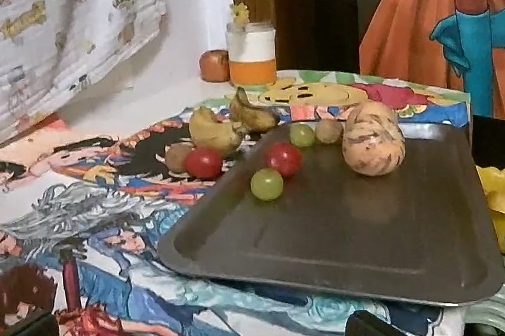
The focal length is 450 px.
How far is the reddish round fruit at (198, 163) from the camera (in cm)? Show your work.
Physical size ~ 3.4 cm
Edge pixels: (184, 163), (223, 163)
Apparent size = 223 - 184 = 39 px
Depth = focal length * physical size / apparent size = 450 * 3.4 / 39 = 39.2 cm
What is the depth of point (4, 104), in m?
0.475
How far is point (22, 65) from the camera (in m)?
0.480
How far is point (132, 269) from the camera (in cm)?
26.6
